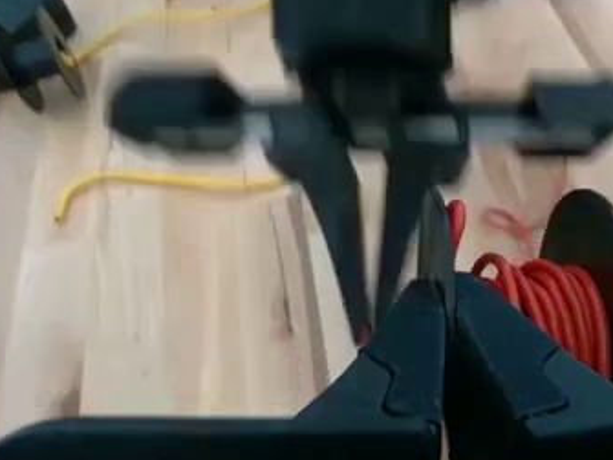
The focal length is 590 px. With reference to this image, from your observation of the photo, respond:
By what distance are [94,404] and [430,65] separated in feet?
0.831

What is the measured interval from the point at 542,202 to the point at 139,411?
0.257m

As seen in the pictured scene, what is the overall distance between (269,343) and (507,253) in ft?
0.476

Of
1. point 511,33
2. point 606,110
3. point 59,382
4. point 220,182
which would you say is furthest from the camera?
point 511,33

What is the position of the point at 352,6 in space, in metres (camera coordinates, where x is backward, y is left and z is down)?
(-0.165, -0.013, -0.064)

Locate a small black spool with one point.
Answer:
(588, 275)

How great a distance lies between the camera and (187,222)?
1.273ft

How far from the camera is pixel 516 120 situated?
0.205 metres

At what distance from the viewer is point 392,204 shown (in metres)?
0.209

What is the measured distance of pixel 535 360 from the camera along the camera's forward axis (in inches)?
2.67

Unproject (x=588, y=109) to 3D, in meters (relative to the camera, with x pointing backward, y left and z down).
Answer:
(-0.188, -0.095, -0.041)

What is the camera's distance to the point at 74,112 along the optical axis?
1.507 feet

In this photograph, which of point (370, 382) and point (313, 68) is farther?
point (313, 68)

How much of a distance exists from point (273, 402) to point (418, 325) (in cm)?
24.9

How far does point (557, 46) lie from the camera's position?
422 mm

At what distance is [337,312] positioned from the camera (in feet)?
1.106

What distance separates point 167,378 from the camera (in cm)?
33.3

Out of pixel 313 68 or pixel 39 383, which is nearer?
pixel 313 68
